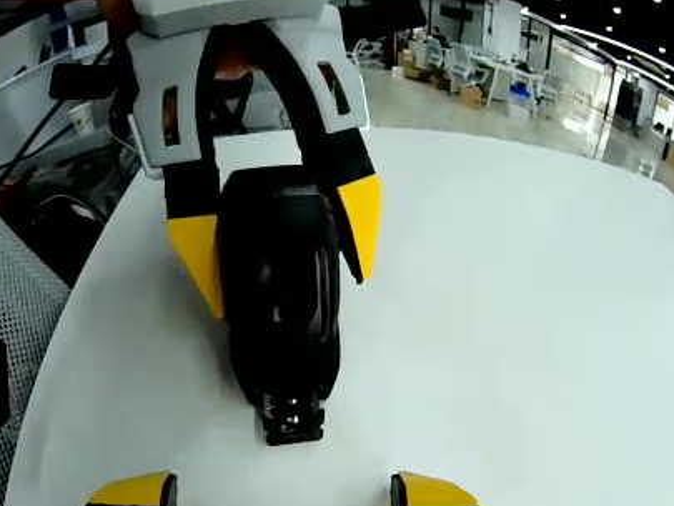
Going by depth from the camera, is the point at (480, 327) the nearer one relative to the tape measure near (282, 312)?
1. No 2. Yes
1
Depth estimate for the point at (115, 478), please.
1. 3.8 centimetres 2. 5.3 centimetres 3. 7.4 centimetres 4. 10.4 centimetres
4
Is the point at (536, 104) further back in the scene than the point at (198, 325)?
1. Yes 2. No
1
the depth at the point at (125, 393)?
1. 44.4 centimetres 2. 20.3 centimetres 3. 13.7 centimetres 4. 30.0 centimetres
3
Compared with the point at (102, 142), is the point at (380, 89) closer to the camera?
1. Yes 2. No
2
